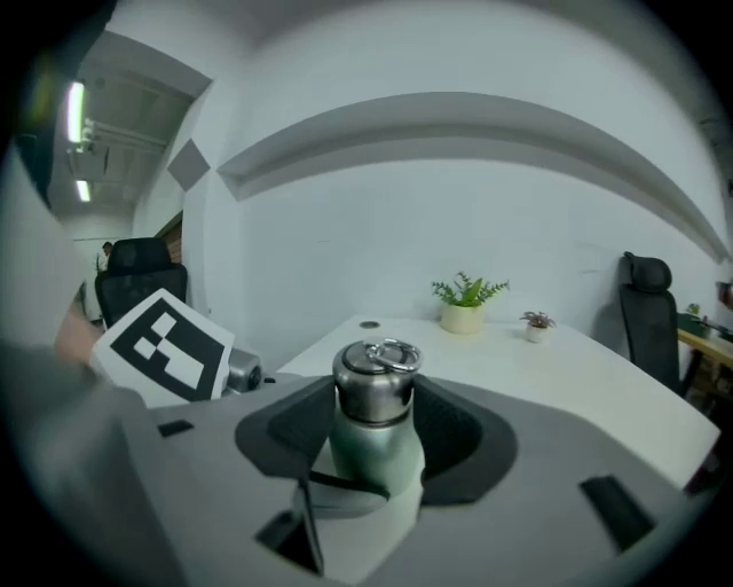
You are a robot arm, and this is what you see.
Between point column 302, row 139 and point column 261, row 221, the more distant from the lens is point column 261, row 221.
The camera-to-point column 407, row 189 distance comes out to 534 mm.
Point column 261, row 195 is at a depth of 699 mm.
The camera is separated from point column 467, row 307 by 444 mm.
